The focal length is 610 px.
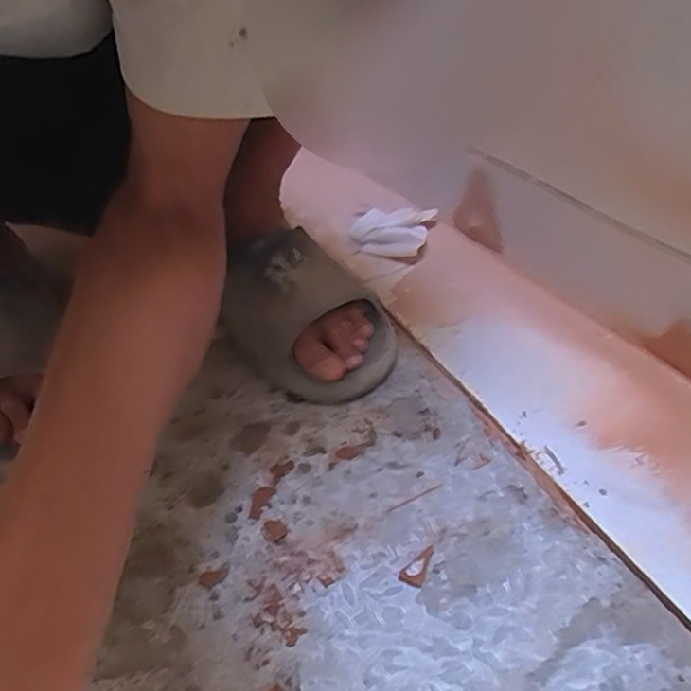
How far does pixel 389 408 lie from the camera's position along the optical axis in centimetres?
51.0

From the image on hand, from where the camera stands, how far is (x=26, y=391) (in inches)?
19.53

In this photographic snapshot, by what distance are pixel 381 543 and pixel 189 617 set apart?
13.2 centimetres

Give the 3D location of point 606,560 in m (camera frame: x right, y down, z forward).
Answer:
(0.170, 0.140, 0.397)

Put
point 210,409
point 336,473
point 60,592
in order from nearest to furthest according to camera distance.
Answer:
point 60,592, point 336,473, point 210,409

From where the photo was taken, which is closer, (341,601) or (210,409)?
(341,601)

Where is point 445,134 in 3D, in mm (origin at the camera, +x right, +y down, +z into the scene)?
(107, -225, 651)

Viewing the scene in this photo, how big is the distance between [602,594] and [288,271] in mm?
340

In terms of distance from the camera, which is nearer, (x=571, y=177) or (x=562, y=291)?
(x=571, y=177)

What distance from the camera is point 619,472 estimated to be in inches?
17.23

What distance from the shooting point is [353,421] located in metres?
0.50

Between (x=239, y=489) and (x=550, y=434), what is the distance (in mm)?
240

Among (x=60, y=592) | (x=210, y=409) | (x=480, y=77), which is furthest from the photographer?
(x=480, y=77)

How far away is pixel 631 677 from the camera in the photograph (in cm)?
34.5

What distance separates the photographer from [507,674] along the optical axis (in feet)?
1.15

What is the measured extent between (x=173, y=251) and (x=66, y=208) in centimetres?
20.6

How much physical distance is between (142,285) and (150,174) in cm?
5.9

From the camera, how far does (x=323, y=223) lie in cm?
72.4

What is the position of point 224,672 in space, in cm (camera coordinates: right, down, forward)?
(-7.1, 19.2, 35.7)

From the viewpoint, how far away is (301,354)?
0.52m

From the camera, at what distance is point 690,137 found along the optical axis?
0.37 meters

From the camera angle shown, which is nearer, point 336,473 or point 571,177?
point 336,473
